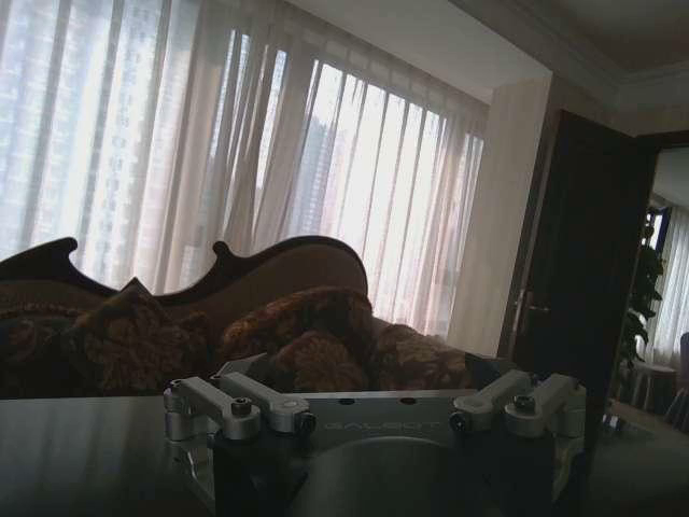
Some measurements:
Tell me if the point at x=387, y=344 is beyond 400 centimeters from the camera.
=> No
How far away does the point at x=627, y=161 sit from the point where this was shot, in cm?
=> 246.2 centimeters
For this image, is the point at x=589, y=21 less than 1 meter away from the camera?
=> No
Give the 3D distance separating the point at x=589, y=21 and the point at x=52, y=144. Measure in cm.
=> 273.1 centimeters
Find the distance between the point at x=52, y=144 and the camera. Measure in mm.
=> 1920 millimeters
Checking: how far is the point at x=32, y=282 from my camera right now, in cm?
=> 144.1 centimeters
